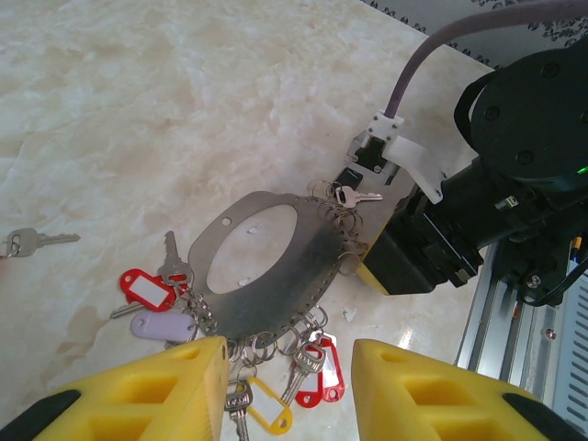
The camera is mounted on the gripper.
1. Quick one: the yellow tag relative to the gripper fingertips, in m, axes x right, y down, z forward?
[-0.015, 0.107, 0.179]
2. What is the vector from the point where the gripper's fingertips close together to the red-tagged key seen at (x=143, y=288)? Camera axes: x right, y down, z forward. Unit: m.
[-0.119, 0.020, 0.203]
